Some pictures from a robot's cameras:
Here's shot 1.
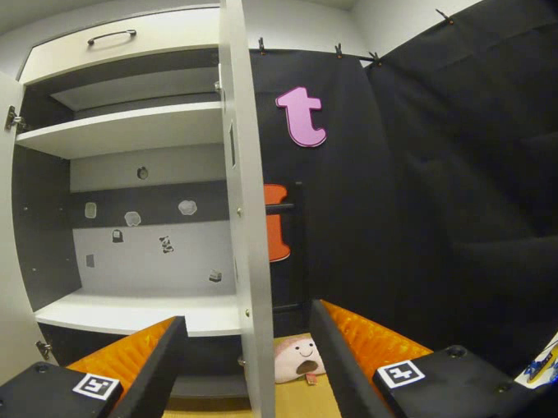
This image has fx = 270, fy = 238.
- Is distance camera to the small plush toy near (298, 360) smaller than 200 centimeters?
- yes
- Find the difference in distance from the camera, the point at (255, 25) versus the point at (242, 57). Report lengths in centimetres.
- 103.2 centimeters
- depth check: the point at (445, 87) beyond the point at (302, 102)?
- no
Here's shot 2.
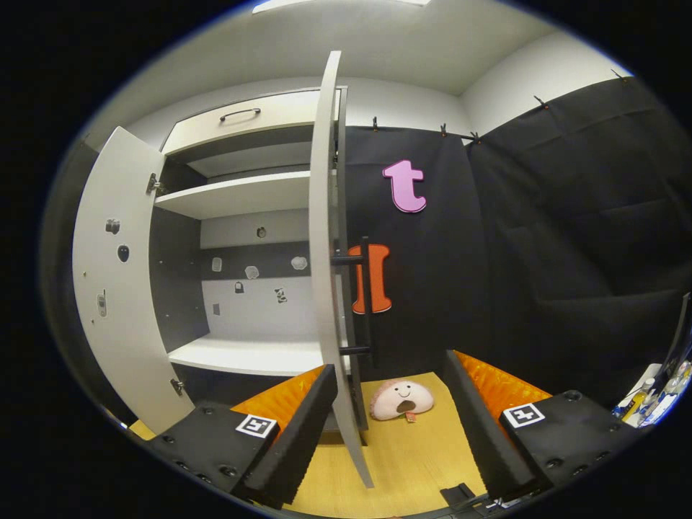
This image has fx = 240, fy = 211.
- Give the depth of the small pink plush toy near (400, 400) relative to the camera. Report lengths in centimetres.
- 67.1 centimeters
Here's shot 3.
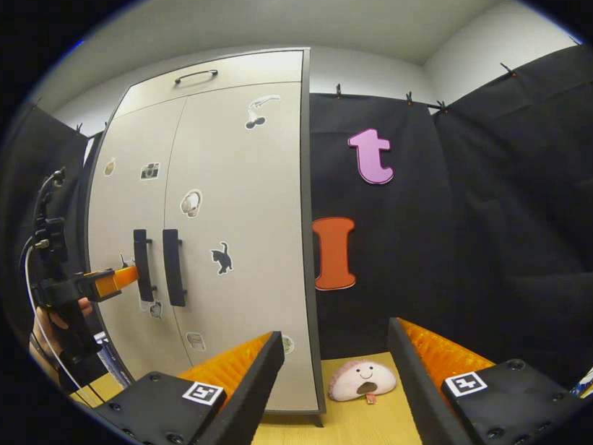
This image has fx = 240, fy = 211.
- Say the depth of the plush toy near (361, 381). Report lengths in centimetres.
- 60.0 centimeters
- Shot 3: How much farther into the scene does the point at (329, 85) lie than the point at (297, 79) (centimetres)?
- 70.4 centimeters
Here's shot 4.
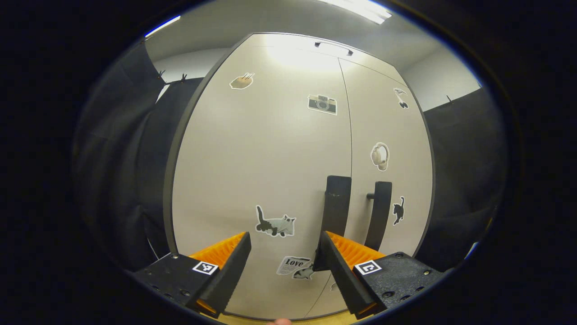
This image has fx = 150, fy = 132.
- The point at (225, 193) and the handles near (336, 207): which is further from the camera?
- the point at (225, 193)
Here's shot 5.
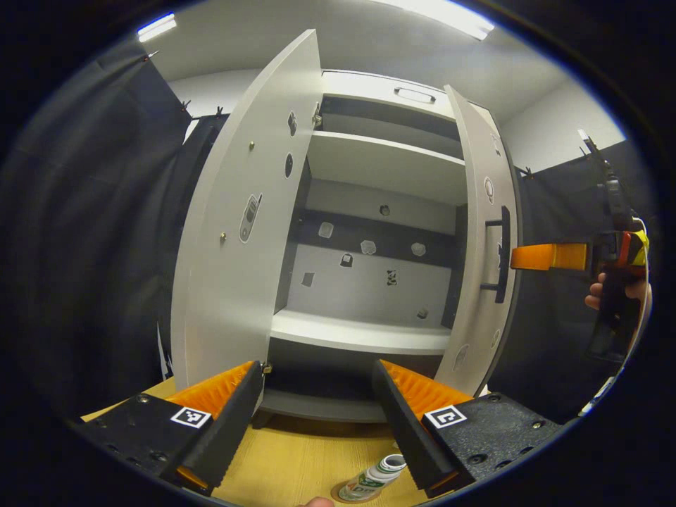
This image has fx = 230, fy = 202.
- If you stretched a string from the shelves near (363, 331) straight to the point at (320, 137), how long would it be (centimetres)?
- 49.5 centimeters
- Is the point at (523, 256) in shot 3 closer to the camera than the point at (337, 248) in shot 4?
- no
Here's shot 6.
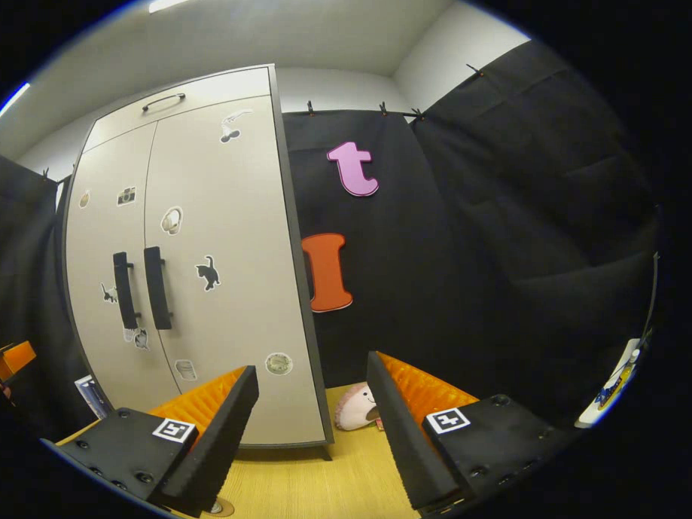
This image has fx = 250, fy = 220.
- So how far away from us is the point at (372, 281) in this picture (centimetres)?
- 92.5 centimeters
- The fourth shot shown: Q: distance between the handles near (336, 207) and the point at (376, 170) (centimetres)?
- 11.0 centimeters
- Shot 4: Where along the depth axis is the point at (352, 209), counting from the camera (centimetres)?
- 18.5 centimeters
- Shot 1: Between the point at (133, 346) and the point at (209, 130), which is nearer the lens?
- the point at (133, 346)
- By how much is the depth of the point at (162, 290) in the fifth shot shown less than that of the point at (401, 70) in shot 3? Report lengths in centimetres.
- 53.5 centimeters
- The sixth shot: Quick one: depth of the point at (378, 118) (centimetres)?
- 96.2 centimeters
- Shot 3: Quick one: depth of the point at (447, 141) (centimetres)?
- 86.4 centimeters
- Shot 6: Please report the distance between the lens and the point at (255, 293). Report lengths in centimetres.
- 34.2 centimeters
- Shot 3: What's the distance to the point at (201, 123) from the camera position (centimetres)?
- 39.0 centimeters
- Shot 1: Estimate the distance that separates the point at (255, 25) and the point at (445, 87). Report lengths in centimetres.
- 115.5 centimeters
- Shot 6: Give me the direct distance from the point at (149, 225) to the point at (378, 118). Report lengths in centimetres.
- 108.2 centimeters
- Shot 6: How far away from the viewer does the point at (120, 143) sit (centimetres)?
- 28.4 centimeters
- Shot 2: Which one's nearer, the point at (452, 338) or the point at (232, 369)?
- the point at (232, 369)
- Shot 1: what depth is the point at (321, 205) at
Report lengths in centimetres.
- 96.2 centimeters
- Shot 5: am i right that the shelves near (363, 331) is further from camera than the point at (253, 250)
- yes
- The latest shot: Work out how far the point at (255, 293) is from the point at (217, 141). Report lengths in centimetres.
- 31.1 centimeters
